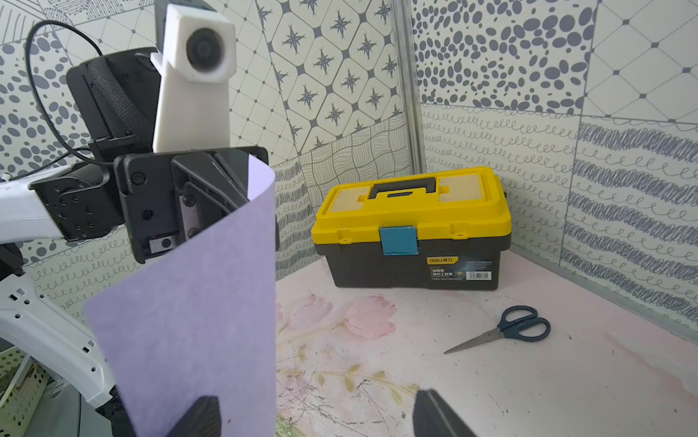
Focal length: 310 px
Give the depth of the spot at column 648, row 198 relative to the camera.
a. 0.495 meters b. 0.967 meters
a.
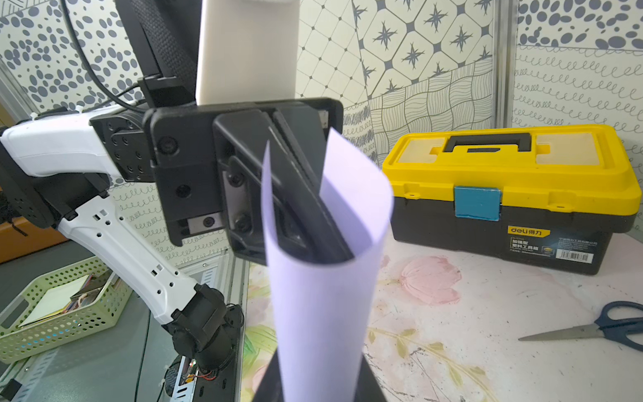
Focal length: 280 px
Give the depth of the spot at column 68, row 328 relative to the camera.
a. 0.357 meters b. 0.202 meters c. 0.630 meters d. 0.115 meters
c.
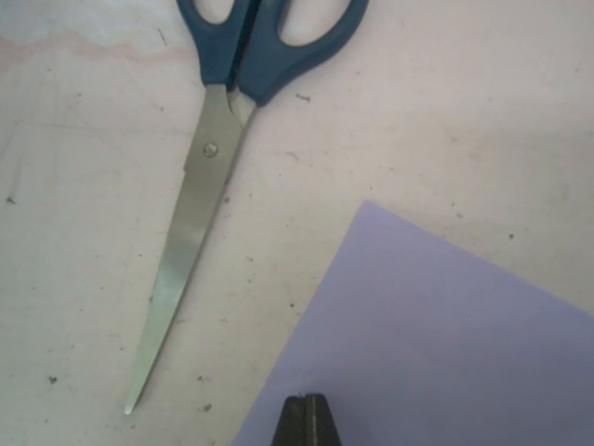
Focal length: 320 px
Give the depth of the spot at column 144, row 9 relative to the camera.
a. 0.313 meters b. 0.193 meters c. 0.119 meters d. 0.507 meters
c.
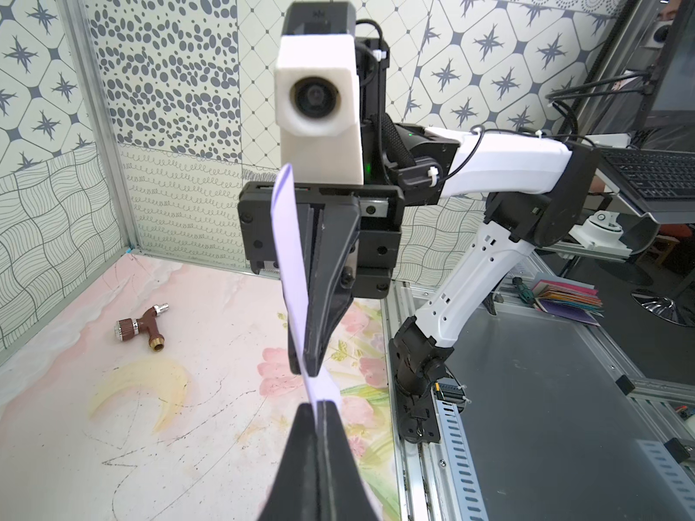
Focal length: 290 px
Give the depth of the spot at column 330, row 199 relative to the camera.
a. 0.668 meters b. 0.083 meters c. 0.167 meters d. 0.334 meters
c.
